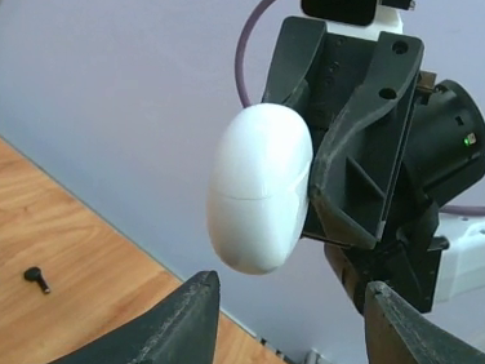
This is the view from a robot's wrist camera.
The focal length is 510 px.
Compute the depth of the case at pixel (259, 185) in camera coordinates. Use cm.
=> 12.5 cm
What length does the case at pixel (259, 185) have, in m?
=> 0.046 m
